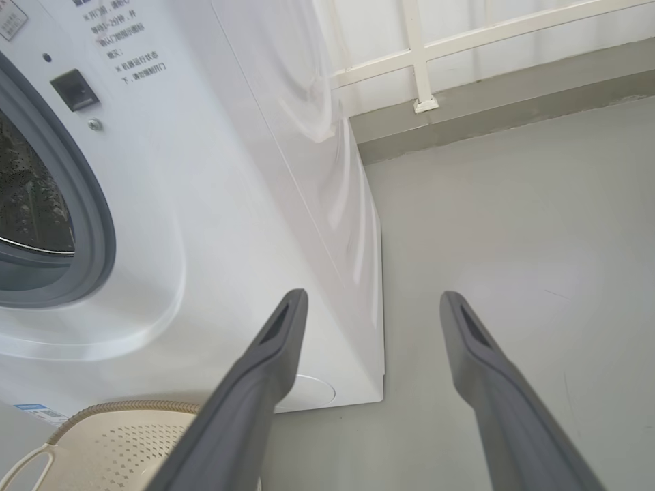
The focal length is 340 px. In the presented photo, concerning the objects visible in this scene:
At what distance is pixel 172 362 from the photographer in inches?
15.45

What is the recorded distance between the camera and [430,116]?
0.89 m

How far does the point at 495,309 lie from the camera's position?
0.49m

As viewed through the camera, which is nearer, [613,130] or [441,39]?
[613,130]

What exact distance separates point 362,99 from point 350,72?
0.10 meters

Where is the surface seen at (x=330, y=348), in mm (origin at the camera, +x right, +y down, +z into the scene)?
(4, 107, 348)

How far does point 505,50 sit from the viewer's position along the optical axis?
89.6cm

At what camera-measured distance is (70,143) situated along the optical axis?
0.25 metres

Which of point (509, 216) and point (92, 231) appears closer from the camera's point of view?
point (92, 231)

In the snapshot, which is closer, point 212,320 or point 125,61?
point 125,61

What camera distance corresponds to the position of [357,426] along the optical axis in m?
0.44

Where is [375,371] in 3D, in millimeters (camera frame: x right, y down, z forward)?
(60, 156, 410)

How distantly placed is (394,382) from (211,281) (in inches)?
11.80

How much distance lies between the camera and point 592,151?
2.199ft

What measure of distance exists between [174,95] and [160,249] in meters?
0.15

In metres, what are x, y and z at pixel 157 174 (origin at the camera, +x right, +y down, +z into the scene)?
(-0.115, -0.048, 0.238)

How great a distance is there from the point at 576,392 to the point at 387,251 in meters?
0.38

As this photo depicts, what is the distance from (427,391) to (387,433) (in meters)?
0.07

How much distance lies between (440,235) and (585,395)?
36.1cm

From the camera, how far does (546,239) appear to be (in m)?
0.55

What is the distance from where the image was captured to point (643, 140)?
0.64m

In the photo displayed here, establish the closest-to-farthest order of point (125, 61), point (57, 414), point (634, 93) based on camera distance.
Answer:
point (125, 61) → point (57, 414) → point (634, 93)

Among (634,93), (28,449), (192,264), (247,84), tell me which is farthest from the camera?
(634,93)
